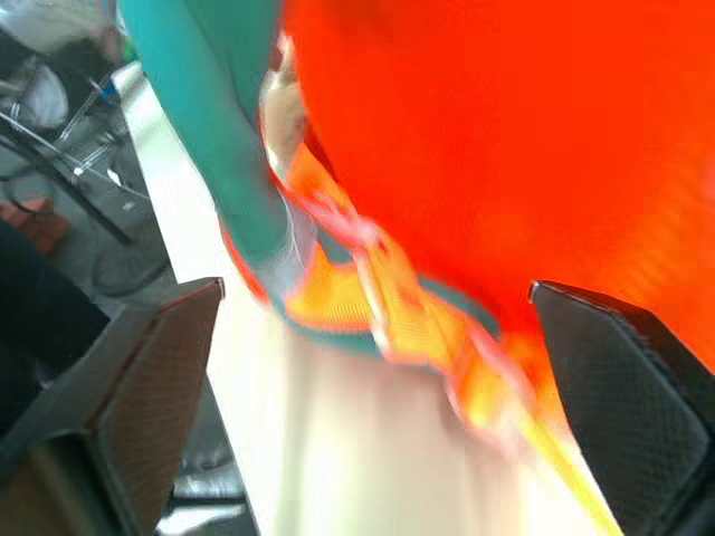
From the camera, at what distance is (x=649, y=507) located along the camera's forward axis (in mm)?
63

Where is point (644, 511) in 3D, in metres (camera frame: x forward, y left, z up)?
(0.064, -0.043, -0.036)

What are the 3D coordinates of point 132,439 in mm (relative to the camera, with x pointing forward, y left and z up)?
(62, 31, -25)

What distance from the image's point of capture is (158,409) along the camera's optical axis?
0.226 ft

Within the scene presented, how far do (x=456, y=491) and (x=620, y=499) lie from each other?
133 millimetres

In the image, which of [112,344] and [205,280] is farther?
[205,280]

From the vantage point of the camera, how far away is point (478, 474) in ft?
0.616

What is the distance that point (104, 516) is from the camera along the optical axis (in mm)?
61

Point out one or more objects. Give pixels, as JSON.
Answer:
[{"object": "backpack", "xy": [482, 146]}]

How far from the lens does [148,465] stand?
66 millimetres

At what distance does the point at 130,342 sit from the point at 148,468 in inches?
0.76

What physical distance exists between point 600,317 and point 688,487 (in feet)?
0.092

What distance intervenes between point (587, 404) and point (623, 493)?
0.050ft

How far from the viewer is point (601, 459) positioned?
0.247ft

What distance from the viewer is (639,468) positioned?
0.065 meters

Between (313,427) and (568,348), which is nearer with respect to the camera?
(568,348)

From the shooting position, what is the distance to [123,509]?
0.062m
